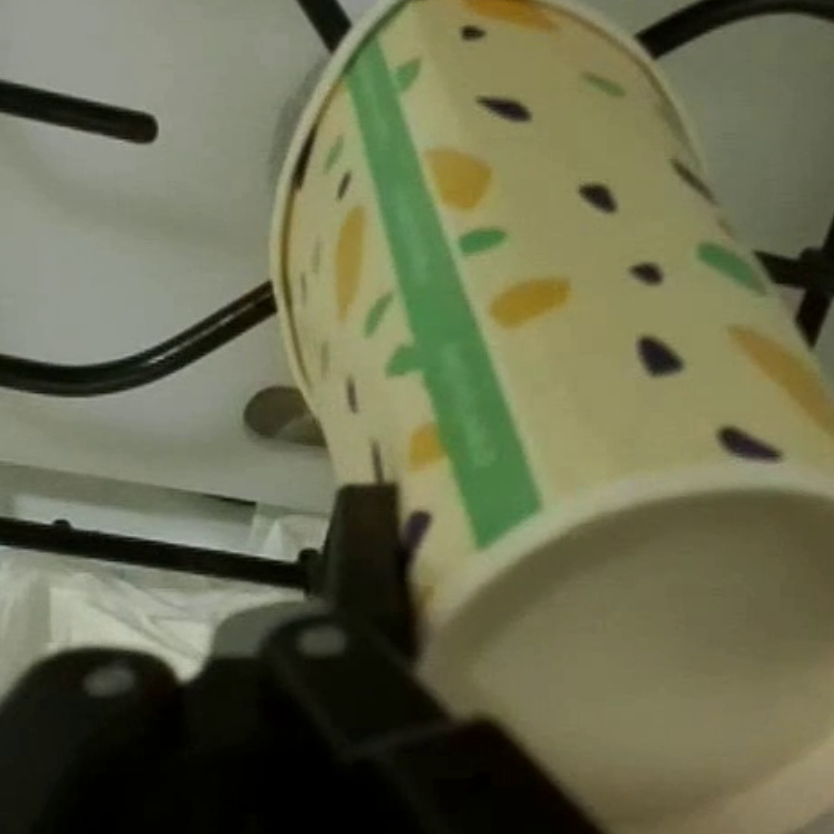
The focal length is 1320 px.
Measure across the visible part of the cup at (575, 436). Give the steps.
Actual size ≈ 13.3 cm
Edges: (352, 34), (793, 828)
Size in the image = √((793 − 352)² + (828 − 34)²) = 908 px
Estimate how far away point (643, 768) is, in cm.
16.0
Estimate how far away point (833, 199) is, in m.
0.341
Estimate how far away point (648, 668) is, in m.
0.151
